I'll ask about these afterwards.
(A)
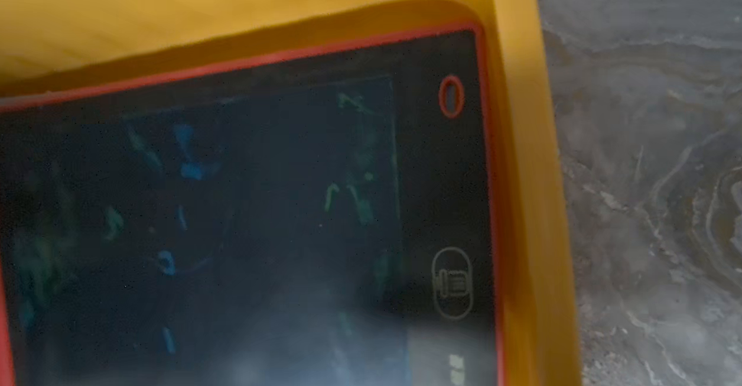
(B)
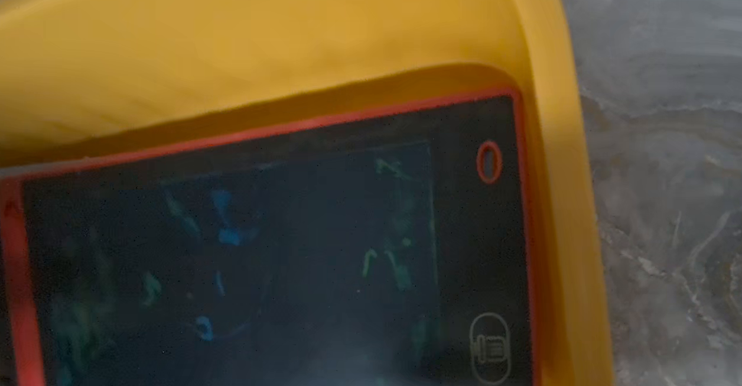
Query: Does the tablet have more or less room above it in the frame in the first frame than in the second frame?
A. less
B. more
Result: A
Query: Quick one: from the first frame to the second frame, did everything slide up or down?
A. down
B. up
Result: A
